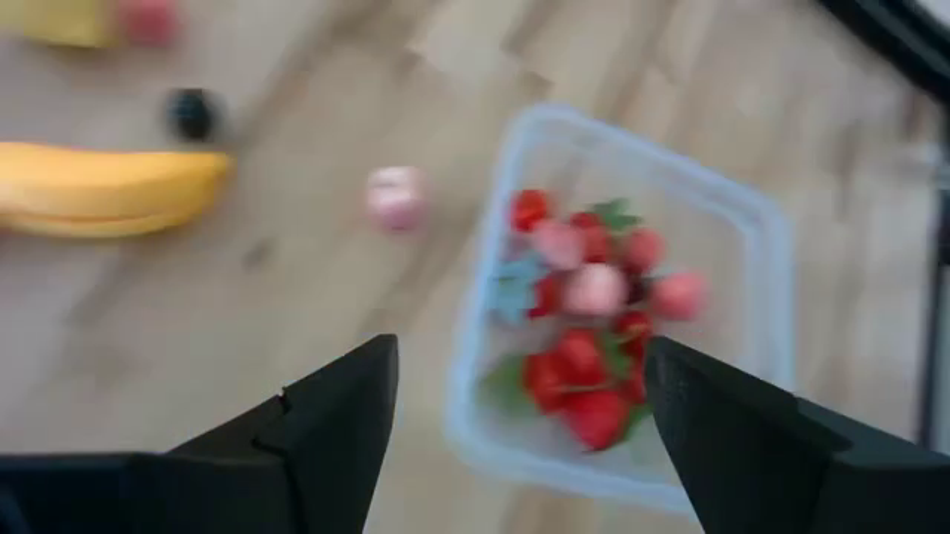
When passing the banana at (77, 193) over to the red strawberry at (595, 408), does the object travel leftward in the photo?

no

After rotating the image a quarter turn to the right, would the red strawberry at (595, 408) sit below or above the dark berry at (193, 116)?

below

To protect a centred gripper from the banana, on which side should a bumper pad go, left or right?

left

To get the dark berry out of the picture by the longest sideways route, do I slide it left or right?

right

